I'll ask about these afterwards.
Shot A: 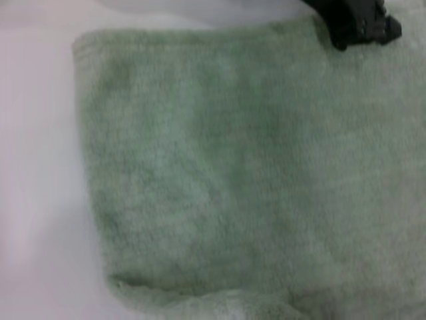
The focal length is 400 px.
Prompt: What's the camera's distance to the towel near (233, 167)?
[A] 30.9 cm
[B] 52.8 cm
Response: A

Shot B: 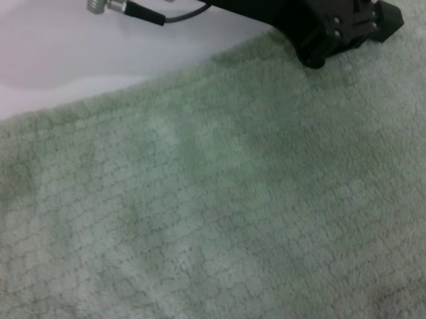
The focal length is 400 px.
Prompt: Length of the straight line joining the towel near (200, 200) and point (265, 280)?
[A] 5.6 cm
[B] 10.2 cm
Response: A

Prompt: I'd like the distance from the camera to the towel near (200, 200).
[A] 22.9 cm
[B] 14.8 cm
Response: A

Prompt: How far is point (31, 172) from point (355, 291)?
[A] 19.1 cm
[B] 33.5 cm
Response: A

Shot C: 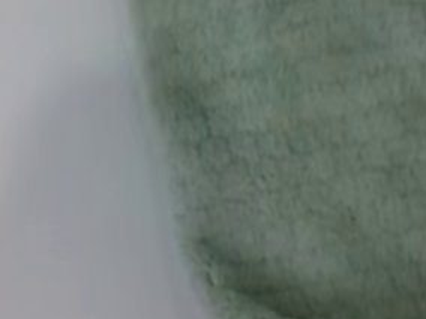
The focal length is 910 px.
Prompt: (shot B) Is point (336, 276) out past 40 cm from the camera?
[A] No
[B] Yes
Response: A

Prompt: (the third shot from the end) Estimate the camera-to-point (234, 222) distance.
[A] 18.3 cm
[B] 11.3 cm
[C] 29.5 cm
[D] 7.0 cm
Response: C

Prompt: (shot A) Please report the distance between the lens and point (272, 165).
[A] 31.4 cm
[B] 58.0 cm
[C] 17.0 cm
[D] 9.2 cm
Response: A

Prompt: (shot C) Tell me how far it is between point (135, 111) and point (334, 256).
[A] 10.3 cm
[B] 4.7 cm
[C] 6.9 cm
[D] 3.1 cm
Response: C

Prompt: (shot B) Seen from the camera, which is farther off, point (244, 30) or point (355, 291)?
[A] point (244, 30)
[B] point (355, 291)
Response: A

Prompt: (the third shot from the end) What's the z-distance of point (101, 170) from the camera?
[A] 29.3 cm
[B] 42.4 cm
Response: A

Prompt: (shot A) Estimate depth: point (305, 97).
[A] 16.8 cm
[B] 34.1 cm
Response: B

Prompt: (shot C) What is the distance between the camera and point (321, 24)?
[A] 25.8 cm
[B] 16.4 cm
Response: A

